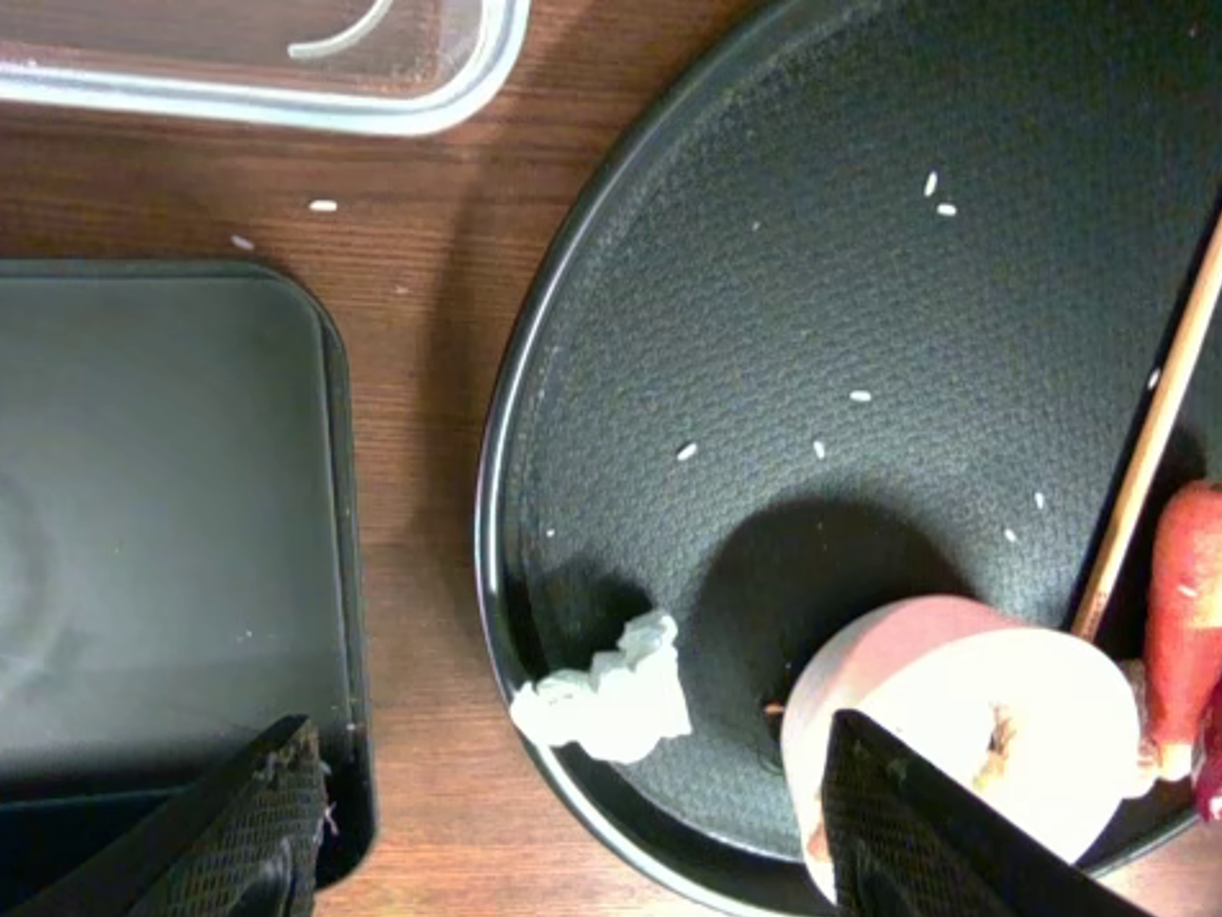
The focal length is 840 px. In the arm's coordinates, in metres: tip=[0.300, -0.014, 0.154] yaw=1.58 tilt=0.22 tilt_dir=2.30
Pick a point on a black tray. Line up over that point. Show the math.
Black tray: at (763, 283)
Where the gripper would land: (490, 426)
Offset right in the image ≈ 0.082 m
Offset up in the image ≈ 0.037 m
Image right, in the arm's axes = (cos(yaw), sin(yaw)) = (cos(1.58), sin(1.58)) = (-0.009, 1.000)
Image up, in the arm's axes = (-sin(yaw), cos(yaw)) = (-1.000, -0.009)
Move = offset right × image right + offset up × image up = 0.082 × (-0.009, 1.000) + 0.037 × (-1.000, -0.009) = (-0.038, 0.082) m
New position = tip + move = (0.300, -0.014) + (-0.038, 0.082) = (0.262, 0.068) m
Distance to move = √((-0.038)² + 0.082²) = 0.090 m
Already lined up (within 0.02 m)? 0.090 ≥ 0.02, so no
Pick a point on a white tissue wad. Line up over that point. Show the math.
White tissue wad: at (609, 707)
Where the gripper would land: (490, 426)
Offset right in the image ≈ 0.034 m
Offset up in the image ≈ -0.089 m
Image right, in the arm's axes = (cos(yaw), sin(yaw)) = (cos(1.58), sin(1.58)) = (-0.009, 1.000)
Image up, in the arm's axes = (-sin(yaw), cos(yaw)) = (-1.000, -0.009)
Move = offset right × image right + offset up × image up = 0.034 × (-0.009, 1.000) + (-0.089) × (-1.000, -0.009) = (0.089, 0.035) m
New position = tip + move = (0.300, -0.014) + (0.089, 0.035) = (0.389, 0.021) m
Distance to move = √(0.089² + 0.035²) = 0.096 m
Already lined up (within 0.02 m)? 0.096 ≥ 0.02, so no
